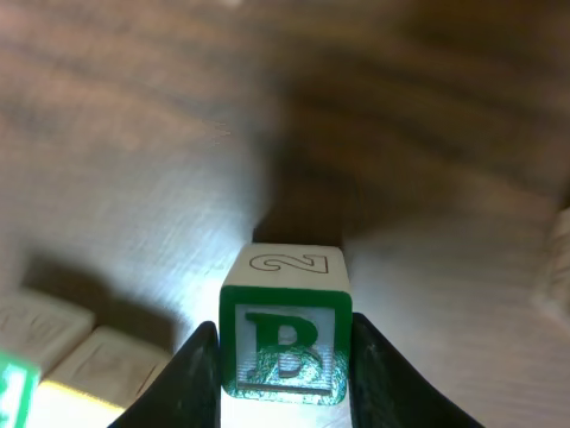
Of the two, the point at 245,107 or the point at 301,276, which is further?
the point at 245,107

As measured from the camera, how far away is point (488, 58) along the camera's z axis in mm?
107

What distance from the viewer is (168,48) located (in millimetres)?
112

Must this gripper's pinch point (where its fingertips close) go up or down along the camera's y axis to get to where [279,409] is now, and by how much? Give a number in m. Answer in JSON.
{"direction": "down", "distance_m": 0.034}

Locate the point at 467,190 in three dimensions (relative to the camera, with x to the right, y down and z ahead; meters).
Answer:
(0.054, -0.007, 0.115)

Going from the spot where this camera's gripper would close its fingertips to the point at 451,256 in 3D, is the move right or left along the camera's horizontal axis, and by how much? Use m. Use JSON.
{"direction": "right", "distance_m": 0.054}

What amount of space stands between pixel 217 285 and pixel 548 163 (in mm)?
106

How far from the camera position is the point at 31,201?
0.410 feet

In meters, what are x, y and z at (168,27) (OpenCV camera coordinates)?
(-0.034, -0.054, 0.111)

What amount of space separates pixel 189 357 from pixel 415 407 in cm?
4.2

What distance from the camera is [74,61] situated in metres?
0.12

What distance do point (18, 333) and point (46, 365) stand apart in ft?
0.05

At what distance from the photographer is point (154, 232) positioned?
0.12 m

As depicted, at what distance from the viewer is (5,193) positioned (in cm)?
12.5

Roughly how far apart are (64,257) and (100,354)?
1.37 inches

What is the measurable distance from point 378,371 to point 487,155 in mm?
75

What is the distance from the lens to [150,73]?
0.11 m

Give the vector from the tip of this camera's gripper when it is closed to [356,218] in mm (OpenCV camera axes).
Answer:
(25, -33, 24)

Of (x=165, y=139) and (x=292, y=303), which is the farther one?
(x=165, y=139)

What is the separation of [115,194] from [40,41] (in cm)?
5.1

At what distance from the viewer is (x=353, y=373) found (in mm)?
89

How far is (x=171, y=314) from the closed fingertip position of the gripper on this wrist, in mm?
50

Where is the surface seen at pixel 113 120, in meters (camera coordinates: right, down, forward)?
(-0.053, -0.029, 0.118)

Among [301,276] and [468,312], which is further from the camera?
[468,312]

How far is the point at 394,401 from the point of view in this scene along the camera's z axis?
61 millimetres
